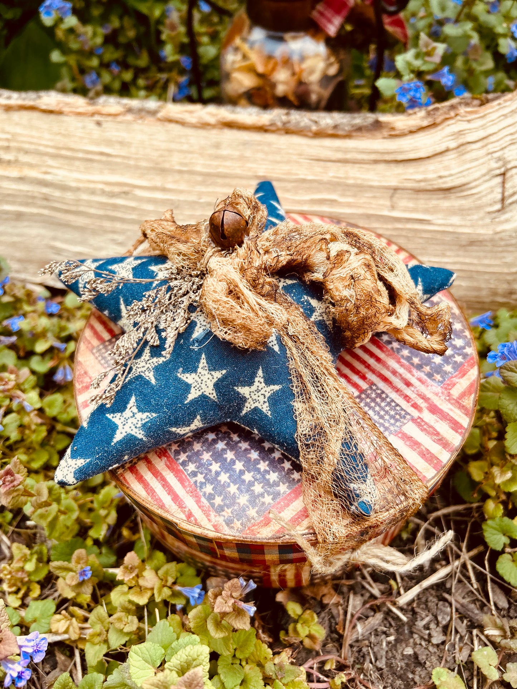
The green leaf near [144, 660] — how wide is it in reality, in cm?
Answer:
2.1 cm
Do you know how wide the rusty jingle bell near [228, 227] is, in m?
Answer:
0.020 m
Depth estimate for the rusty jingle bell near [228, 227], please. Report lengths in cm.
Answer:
39.0 cm
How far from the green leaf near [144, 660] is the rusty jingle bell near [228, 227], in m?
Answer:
0.210 m
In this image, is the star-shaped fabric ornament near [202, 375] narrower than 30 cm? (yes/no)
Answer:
Yes
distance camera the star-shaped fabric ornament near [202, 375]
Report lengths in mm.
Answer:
407 mm
